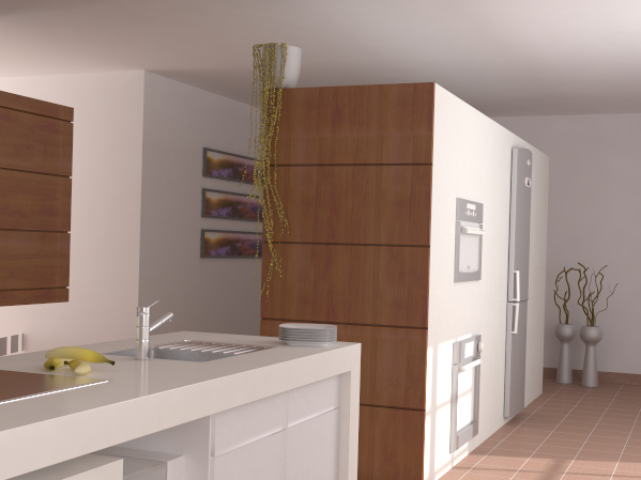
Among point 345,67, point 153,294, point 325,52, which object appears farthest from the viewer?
point 153,294

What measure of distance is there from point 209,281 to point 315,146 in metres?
3.65

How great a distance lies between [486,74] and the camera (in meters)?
7.06

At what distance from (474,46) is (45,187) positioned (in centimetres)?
282

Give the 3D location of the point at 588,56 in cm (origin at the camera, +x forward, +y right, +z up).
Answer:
(632, 177, 122)

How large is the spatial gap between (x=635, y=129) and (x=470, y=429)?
443 centimetres

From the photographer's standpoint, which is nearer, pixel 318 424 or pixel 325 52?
pixel 318 424

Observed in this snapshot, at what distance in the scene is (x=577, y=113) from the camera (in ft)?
29.2

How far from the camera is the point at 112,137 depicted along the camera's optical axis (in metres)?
7.35

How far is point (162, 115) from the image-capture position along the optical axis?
751 cm

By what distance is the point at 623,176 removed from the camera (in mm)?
8805

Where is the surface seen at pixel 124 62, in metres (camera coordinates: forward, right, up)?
(6.97, -1.44, 1.30)

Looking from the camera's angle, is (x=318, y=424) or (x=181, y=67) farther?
(x=181, y=67)

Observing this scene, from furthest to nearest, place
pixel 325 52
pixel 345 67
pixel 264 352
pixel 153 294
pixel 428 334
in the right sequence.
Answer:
pixel 153 294 > pixel 345 67 > pixel 325 52 > pixel 428 334 > pixel 264 352

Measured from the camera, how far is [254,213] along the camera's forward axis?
29.7ft

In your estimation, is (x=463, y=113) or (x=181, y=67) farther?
(x=181, y=67)

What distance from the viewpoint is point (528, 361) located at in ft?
24.0

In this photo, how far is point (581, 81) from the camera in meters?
7.25

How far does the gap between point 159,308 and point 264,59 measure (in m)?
3.18

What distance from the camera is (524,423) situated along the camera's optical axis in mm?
6546

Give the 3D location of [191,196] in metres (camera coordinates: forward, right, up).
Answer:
(7.95, -1.09, 0.37)

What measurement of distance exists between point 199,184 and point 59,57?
5.67 ft

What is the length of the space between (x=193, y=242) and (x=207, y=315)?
2.29ft
